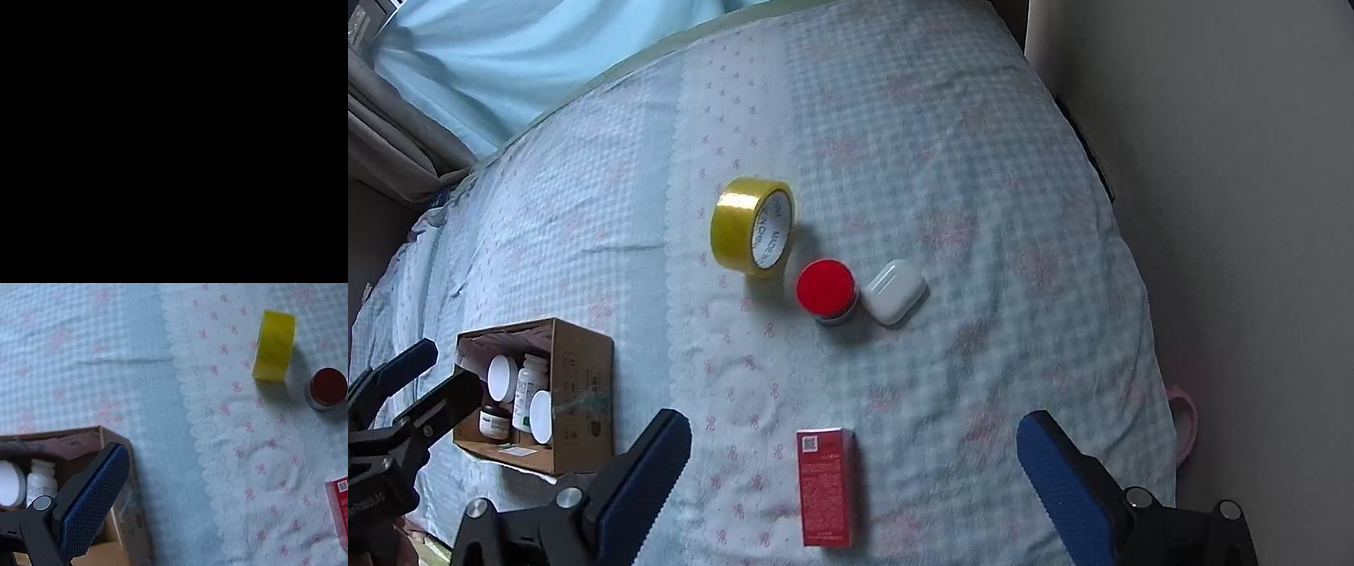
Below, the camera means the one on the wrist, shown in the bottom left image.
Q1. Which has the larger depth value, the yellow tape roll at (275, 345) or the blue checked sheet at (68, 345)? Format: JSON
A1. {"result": "blue checked sheet"}

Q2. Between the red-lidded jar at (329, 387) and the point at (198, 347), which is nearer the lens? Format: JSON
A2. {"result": "red-lidded jar at (329, 387)"}

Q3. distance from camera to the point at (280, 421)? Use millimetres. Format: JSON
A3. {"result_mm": 356}

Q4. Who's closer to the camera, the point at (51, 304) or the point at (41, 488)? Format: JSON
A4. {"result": "point at (41, 488)"}

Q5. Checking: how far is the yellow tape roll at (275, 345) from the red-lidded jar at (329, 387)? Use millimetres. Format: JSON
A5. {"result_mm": 100}

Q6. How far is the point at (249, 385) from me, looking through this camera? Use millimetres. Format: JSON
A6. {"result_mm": 372}

